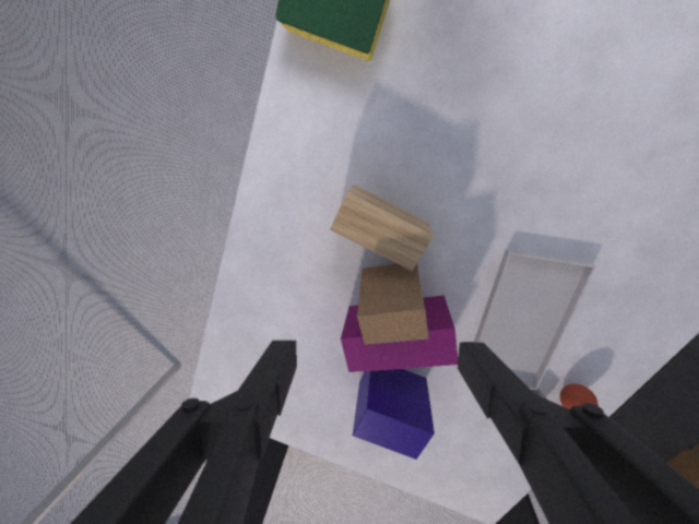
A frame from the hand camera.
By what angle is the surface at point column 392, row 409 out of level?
90°.
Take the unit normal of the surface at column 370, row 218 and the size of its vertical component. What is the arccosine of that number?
0°.
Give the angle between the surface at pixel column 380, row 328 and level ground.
11°.
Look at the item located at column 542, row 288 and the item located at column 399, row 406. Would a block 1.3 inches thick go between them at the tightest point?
Yes.
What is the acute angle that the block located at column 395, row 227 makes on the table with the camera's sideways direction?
26°.
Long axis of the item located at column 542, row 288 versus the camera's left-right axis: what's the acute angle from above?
83°.
